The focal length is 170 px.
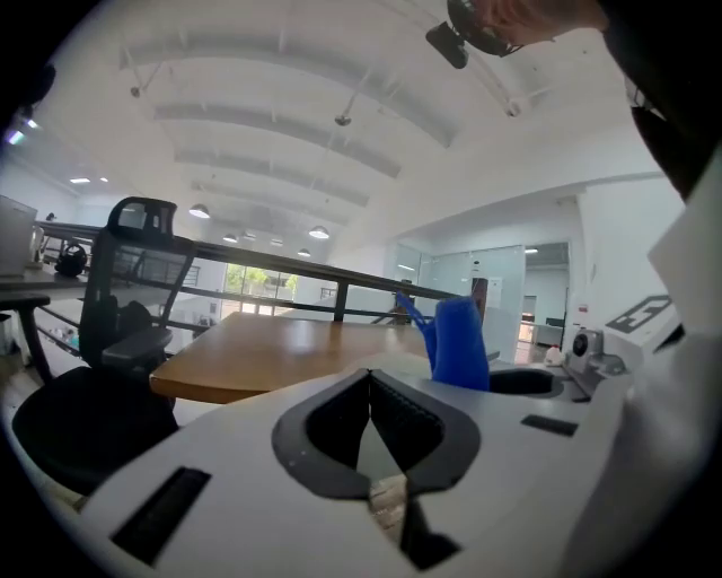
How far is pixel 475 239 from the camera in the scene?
337.9cm

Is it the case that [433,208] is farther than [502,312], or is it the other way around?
[502,312]

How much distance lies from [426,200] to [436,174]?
1.559 feet

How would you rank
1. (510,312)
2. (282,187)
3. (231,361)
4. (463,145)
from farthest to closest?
(282,187)
(510,312)
(463,145)
(231,361)

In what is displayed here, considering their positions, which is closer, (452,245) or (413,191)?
(413,191)

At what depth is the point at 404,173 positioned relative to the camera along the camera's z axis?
3101 millimetres

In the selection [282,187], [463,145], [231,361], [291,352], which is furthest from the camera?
[282,187]

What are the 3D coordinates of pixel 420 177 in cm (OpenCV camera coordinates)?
(101.3, -199.8, 268.5)

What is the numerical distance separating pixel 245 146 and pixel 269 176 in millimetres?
915

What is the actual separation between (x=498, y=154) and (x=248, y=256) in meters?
2.75

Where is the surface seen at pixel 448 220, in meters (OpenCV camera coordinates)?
(1.227, -0.987, 2.243)

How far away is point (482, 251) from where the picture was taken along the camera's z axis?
3.39 m

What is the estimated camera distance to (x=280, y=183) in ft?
12.08

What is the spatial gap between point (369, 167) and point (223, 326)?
389.1 centimetres

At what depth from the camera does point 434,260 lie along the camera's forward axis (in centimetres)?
456.1

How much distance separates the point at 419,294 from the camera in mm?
1201

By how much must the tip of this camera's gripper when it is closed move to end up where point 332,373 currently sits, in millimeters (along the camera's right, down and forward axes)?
(-68, 106, 190)

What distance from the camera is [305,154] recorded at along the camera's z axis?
291.6 centimetres

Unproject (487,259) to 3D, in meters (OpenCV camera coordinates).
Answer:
(2.729, -0.651, 3.261)

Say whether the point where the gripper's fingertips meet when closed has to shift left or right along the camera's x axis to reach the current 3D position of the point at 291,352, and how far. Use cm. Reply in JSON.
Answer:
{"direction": "left", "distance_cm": 17.4}

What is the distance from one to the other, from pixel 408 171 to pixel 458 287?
2840 millimetres

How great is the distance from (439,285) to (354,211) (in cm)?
316.2

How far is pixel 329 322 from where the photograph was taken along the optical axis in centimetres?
82.8

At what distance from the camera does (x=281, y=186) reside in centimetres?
381.1

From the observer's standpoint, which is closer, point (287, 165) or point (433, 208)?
point (433, 208)

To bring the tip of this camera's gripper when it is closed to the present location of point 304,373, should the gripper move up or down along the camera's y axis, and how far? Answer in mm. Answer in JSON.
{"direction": "down", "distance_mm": 98}

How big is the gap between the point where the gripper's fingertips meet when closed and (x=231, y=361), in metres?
0.29
